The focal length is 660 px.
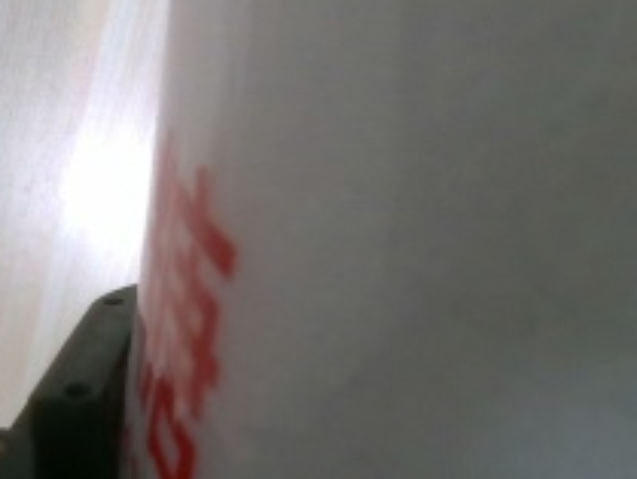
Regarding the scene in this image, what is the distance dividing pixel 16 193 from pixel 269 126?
16.1 cm

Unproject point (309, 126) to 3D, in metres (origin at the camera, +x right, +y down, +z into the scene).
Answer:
(-0.001, -0.009, 0.053)

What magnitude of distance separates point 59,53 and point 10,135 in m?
0.032

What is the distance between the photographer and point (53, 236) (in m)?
0.213

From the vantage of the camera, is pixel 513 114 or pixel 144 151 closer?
pixel 513 114

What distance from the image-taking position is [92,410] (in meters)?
0.077

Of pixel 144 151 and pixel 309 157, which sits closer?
pixel 309 157

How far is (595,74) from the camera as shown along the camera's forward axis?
0.046 m

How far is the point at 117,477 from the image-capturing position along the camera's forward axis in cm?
7.8

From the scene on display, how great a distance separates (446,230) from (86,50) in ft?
0.641

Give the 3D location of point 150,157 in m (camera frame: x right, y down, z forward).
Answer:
(-0.069, -0.034, 0.269)

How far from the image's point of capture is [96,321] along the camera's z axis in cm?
10.0

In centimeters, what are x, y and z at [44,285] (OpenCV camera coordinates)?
(-9.1, 1.5, 21.3)

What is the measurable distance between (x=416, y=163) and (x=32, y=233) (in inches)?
7.13

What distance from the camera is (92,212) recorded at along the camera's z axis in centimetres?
23.3

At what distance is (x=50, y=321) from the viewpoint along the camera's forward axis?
22.0cm

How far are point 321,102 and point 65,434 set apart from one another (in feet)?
0.172

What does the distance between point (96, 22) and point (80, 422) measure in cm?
17.4

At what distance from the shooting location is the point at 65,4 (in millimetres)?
199

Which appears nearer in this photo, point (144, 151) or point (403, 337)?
point (403, 337)

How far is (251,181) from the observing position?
2.23 inches
